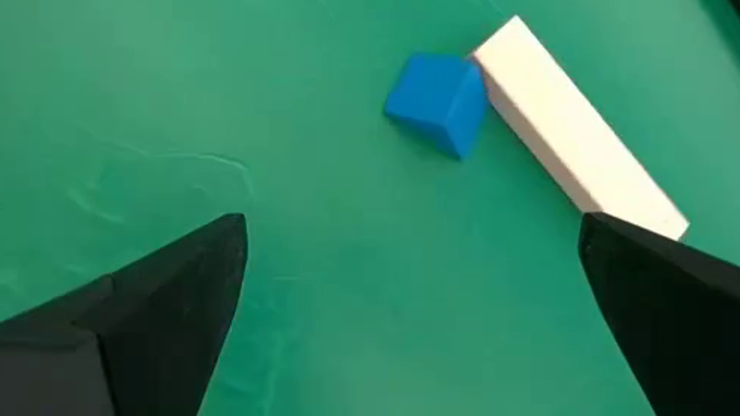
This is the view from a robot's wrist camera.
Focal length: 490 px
right or left: which way should the plain tan block at 550,115 be moved, in this photo, to come into line with the gripper? left
Which direction, right or left, gets the plain tan block at 550,115 over to the blue cube at 438,102? left
